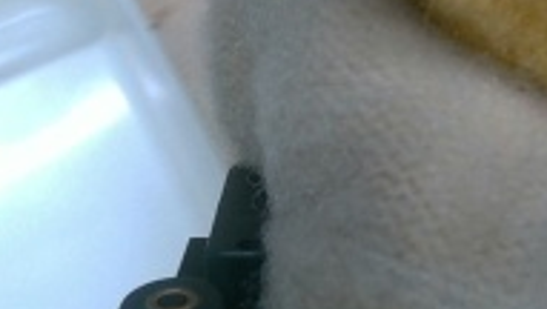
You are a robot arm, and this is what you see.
What's nearer the camera in this picture, the spot at (x=164, y=227) or the spot at (x=370, y=155)?
spot at (x=370, y=155)

Tell me the distance between the camera and the spot at (x=448, y=158). Measure in inches.
2.6

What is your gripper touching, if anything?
The black gripper part at the bottom appears to be up against a fuzzy grey fabric-like item.

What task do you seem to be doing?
It looks like I may be handling a soft grey item next to a pale, shiny container-like object, but the exact task isn't clear.

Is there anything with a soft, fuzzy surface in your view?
Yes, there is.

Where along the depth axis is the spot at (x=525, y=170), counting from the camera, in inches?
2.6

The spot at (x=496, y=161): less than 2 in from camera?
No

